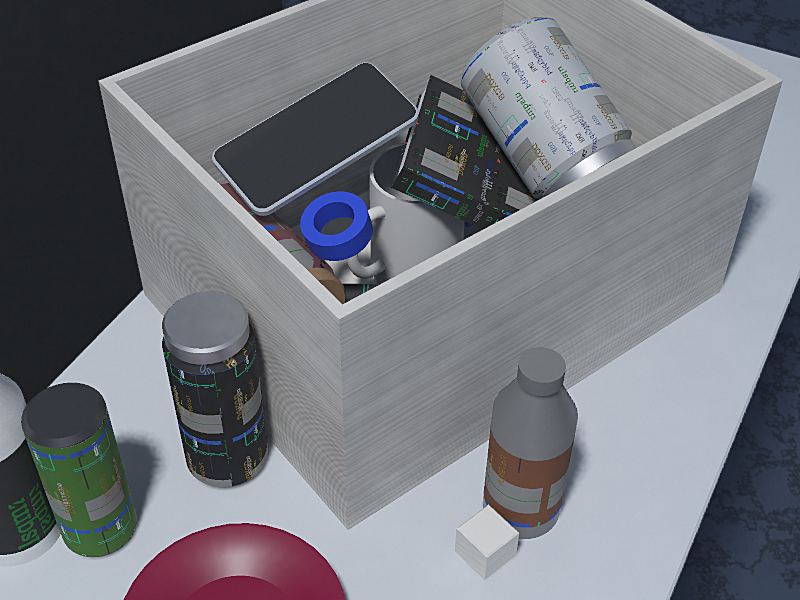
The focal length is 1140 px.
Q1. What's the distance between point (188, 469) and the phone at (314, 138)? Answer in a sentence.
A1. In the real scene, point (188, 469) and the phone at (314, 138) are separated by 273 mm, point to point.

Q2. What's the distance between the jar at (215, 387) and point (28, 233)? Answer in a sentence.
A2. In the real scene, the jar at (215, 387) and point (28, 233) are separated by 585 mm, point to point.

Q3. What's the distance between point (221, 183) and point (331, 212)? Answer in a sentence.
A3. In the real scene, point (221, 183) and point (331, 212) are separated by 124 mm, point to point.

